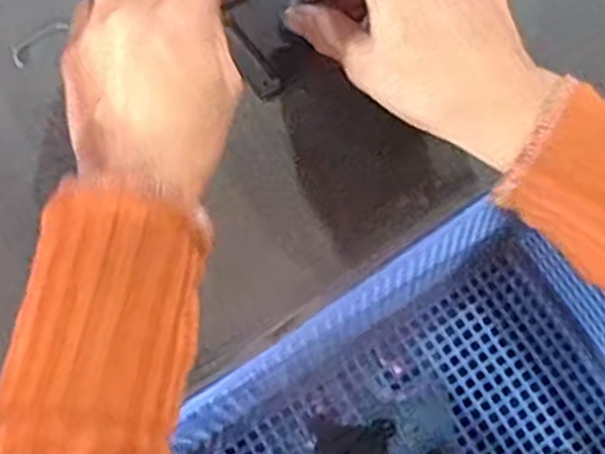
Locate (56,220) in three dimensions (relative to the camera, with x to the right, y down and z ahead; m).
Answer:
(-0.091, -0.003, 0.297)

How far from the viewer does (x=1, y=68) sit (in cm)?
38.0

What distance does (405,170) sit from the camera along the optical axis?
37.7 centimetres

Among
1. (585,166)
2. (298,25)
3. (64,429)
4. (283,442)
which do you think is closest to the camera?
(64,429)

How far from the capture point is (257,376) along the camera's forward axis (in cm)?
47.6

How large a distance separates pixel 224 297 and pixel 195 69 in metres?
0.109

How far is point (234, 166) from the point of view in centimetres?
37.3

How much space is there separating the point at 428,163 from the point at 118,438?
18.7 cm

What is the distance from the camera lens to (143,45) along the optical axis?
11.65 inches

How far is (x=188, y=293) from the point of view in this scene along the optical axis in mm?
303

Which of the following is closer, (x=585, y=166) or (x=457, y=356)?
(x=585, y=166)

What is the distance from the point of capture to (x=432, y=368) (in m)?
0.491

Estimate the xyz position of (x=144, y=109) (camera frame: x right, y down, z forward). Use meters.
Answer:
(-0.060, -0.045, 0.298)

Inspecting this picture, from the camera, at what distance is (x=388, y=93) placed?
32.3 centimetres

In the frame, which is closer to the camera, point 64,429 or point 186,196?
point 64,429

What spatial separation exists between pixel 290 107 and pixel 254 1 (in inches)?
2.32

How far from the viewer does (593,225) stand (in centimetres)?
30.3

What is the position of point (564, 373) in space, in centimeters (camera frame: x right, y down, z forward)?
(15.8, 8.7, 49.3)

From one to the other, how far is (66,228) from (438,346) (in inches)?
10.74

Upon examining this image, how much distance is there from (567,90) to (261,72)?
0.481 feet

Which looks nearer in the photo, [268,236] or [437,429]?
[268,236]

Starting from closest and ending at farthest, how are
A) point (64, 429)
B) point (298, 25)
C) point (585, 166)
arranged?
point (64, 429) → point (585, 166) → point (298, 25)

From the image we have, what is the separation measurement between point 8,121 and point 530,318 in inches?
12.77
